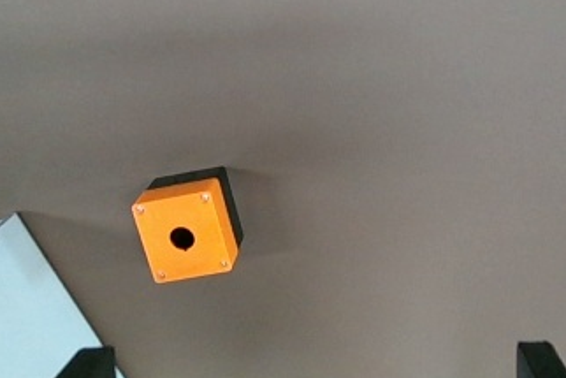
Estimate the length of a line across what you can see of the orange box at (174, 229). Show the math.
Physical size ≈ 8.5 cm
Edge pixels: (140, 238), (236, 214)
Size in the image = sqrt((236 - 140)^2 + (238 - 214)^2) = 99 px
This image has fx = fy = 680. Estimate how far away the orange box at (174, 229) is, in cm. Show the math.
Distance from the camera = focal length * physical size / size in the image = 680 * 8.5 / 99 = 58.4 cm
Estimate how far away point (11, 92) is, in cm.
62.3
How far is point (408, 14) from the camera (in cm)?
59.9
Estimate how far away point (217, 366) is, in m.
0.702
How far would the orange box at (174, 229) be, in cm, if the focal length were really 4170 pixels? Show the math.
Distance from the camera = focal length * physical size / size in the image = 4170 * 8.5 / 99 = 358.0 cm
